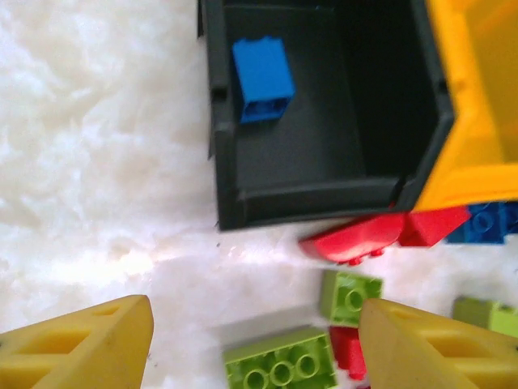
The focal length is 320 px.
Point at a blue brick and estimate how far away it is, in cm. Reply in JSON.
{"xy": [260, 60], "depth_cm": 19.5}
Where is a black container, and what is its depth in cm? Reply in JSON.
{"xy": [353, 147], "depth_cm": 23.1}
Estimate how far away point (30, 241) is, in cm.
19.2
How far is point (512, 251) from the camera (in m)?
0.25
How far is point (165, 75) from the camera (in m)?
0.22
